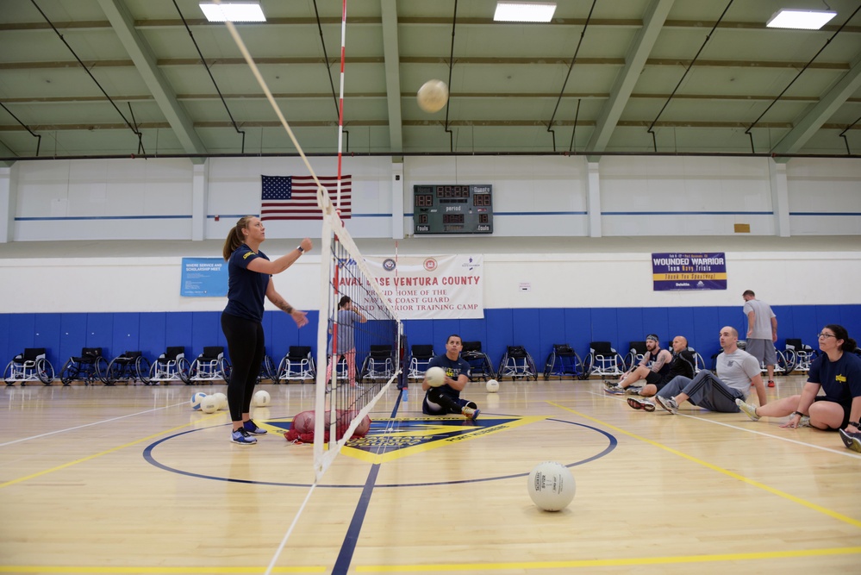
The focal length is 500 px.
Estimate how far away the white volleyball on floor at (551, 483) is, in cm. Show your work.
Opposite edges: (551, 461), (551, 512)
Real span ≈ 26.8 cm
Span in the image = 512 - 461 = 51 px
Depth = focal length · real span / span in the image = 500 · 26.8 / 51 = 262.7 cm
